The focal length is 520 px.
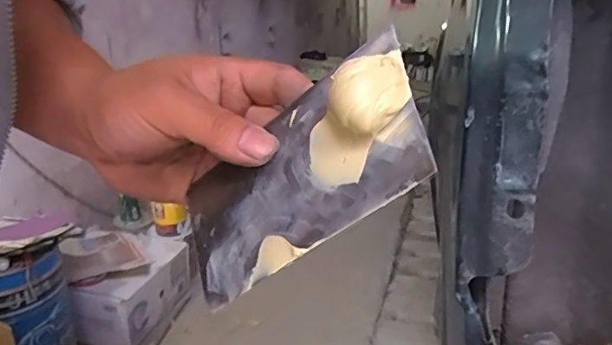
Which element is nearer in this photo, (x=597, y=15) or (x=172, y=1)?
(x=597, y=15)

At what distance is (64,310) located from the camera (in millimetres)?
1346

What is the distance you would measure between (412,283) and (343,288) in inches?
11.57

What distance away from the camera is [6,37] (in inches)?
9.70

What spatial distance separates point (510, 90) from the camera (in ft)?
0.884

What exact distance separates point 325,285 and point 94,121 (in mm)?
1446

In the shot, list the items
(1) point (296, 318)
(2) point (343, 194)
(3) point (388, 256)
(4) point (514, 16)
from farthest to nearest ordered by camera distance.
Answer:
1. (3) point (388, 256)
2. (1) point (296, 318)
3. (4) point (514, 16)
4. (2) point (343, 194)

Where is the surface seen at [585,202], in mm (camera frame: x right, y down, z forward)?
(184, 20, 343)

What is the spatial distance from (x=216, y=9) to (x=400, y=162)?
8.089 ft

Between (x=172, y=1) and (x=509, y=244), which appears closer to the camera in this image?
(x=509, y=244)

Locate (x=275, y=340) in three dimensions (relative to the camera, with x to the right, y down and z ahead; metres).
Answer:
(-0.088, 0.479, 1.484)

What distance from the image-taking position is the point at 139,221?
184.5cm

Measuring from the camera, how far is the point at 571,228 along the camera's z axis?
354 millimetres

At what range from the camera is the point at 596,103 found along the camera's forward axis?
322mm

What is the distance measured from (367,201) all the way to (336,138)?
0.112 ft

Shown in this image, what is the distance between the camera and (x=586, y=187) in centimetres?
34.0

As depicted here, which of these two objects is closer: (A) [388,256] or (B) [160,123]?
(B) [160,123]

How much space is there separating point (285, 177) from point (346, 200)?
3.8cm

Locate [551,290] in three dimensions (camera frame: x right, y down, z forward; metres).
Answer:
(0.175, 0.084, 0.370)

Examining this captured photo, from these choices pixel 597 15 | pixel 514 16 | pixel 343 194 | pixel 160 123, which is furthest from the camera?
pixel 597 15

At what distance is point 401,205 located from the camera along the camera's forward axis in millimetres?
2444

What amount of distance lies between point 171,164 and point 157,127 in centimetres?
3.9

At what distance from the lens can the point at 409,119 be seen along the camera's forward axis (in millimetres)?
209
